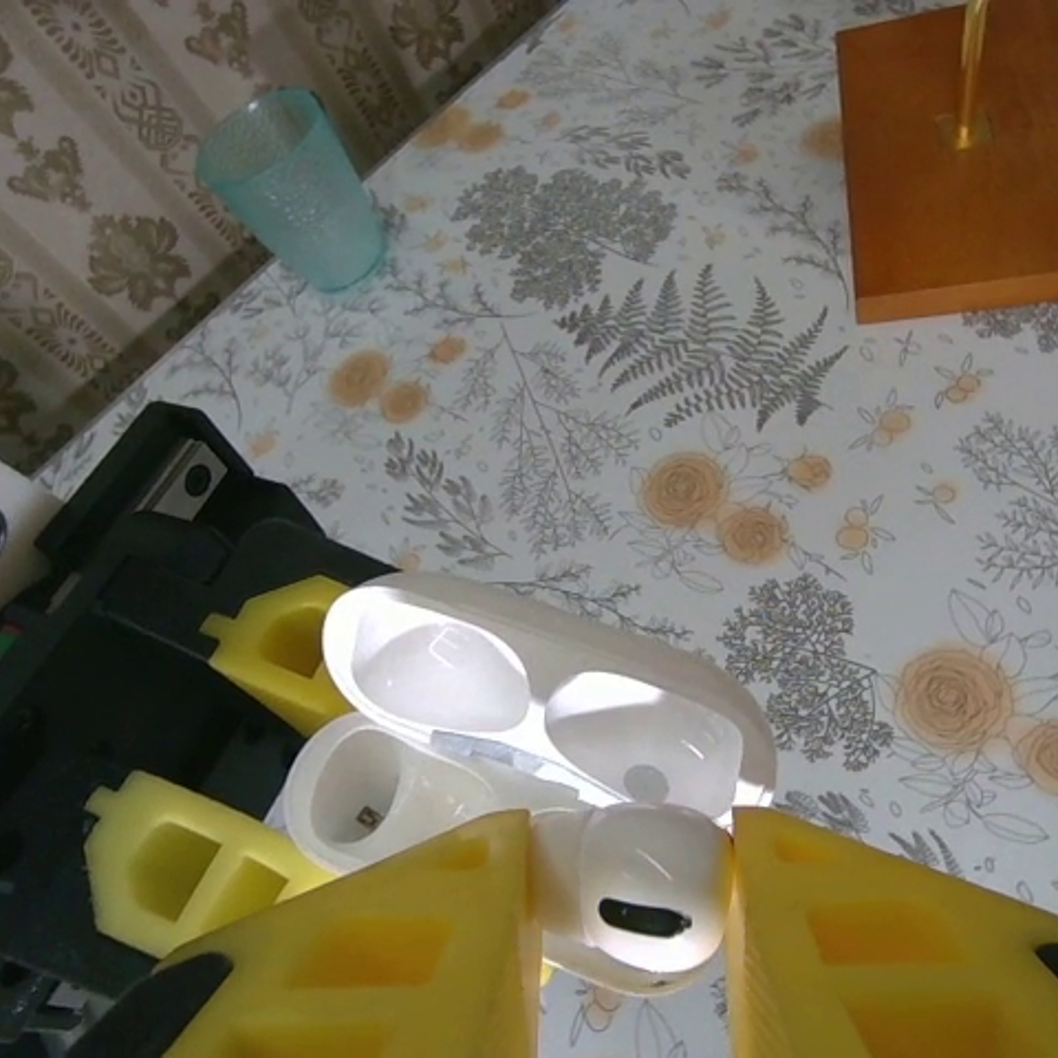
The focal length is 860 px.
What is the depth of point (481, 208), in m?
0.544
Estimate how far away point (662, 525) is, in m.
0.395
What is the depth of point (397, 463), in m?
0.459
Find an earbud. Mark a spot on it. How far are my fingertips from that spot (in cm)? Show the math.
Where the fingertips would meet: pixel (630, 856), depth ≈ 9.3 cm
Earbud: pixel (629, 876), depth ≈ 8.2 cm
Ahead = object depth − fingertip depth = 8.2 − 9.3 = -1.1 cm
Right of the fingertips ≈ 0.0 cm
Down from the fingertips ≈ -0.3 cm
Straight-line distance = √(ahead² + right² + down²) = √((-1.1)² + 0.0² + (-0.3)²) = 1.1 cm
